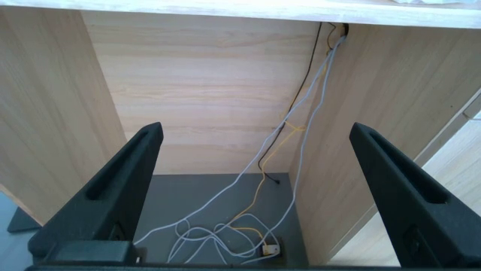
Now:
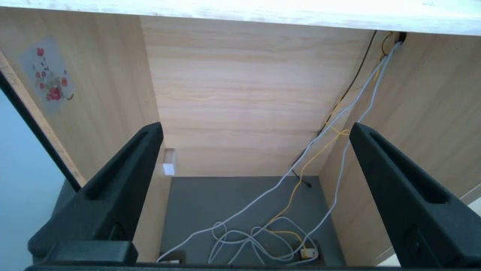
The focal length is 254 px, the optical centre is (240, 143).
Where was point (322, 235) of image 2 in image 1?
[285, 231]
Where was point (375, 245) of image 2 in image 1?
[329, 239]
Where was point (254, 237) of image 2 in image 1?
[216, 234]
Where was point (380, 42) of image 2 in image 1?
[326, 36]
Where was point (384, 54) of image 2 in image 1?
[330, 48]
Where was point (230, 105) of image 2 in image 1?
[186, 102]
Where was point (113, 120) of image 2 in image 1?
[35, 113]
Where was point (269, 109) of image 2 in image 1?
[226, 105]
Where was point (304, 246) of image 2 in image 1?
[264, 242]
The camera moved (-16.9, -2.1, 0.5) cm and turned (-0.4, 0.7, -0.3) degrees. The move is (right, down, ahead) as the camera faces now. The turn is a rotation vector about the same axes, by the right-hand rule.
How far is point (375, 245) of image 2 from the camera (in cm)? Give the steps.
Same point in image 1: (329, 239)
Lens distortion: small
With the camera's turn undone = (329, 239) rotated by (0.4, -0.7, 0.3) degrees = (325, 237)
Parallax in x = 325 - 375 = -50 px
Pixels from centre = 325 - 240 = 85 px
Depth = (focal length * move right - pixels from centre * move ahead) / parallax = (254 * (-16.9) - 85 * 0.5) / (-50) = (-4292.6 - 42.5) / (-50) = -4335.1 / (-50) = 86.7 cm
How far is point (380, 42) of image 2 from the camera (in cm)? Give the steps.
Same point in image 1: (326, 36)
Lens distortion: small
With the camera's turn undone = (326, 36) rotated by (0.4, -0.7, 0.3) degrees = (323, 35)
Parallax in x = 323 - 380 = -57 px
Pixels from centre = 323 - 240 = 83 px
Depth = (focal length * move right - pixels from centre * move ahead) / parallax = (254 * (-16.9) - 83 * 0.5) / (-57) = (-4292.6 - 41.5) / (-57) = -4334.1 / (-57) = 76.0 cm
